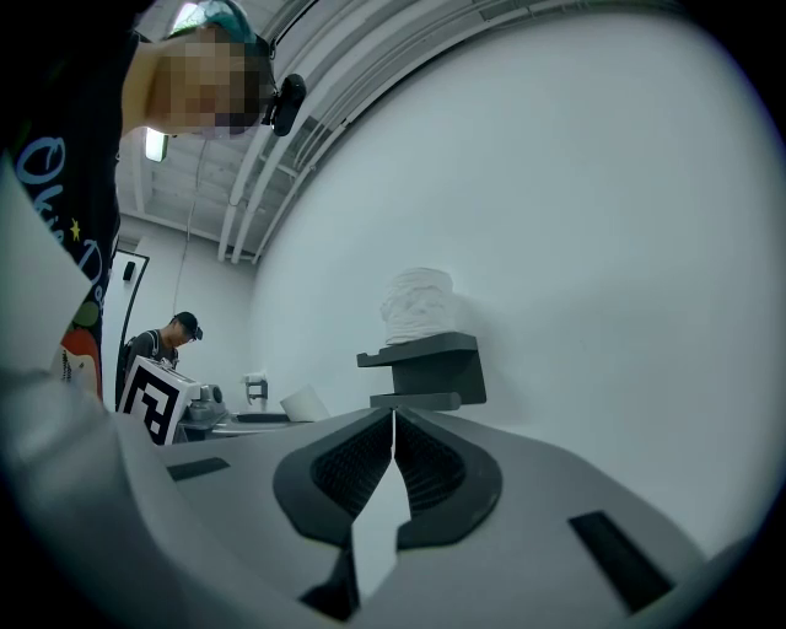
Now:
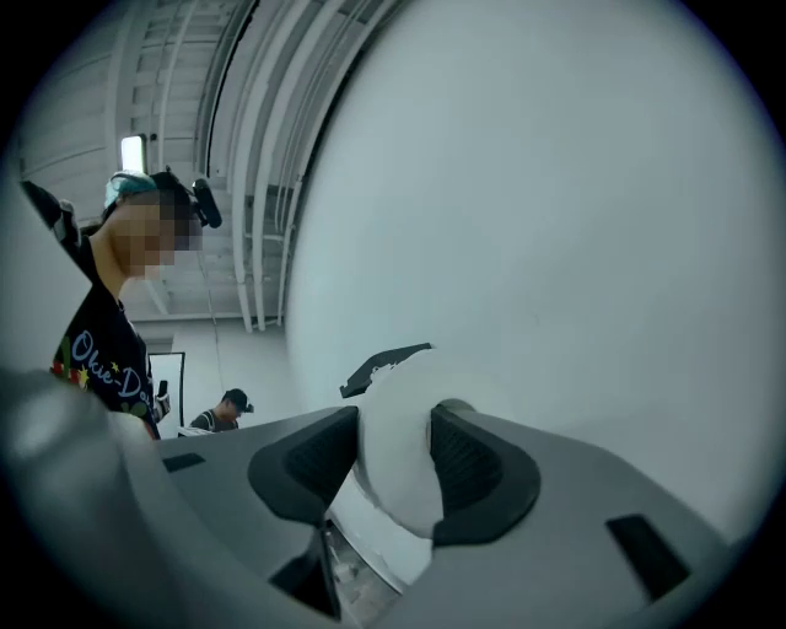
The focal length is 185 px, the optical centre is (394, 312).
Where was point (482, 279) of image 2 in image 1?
[550, 299]
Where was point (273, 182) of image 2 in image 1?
[315, 115]
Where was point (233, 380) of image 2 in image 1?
[187, 303]
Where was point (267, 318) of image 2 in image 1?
[243, 252]
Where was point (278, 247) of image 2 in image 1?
[287, 183]
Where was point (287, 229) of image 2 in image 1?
[306, 168]
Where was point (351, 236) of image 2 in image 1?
[401, 202]
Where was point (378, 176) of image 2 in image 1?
[461, 161]
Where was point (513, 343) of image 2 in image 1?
[560, 360]
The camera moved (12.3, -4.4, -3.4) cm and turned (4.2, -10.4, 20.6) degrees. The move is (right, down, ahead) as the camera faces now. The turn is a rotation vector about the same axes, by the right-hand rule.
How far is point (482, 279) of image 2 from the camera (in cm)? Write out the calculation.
In image 1: (550, 299)
Lens distortion: too large to triangulate
Depth ≈ 20.3 cm
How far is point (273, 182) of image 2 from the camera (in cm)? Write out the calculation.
In image 1: (315, 115)
Lens distortion: too large to triangulate
Depth ≈ 110.1 cm
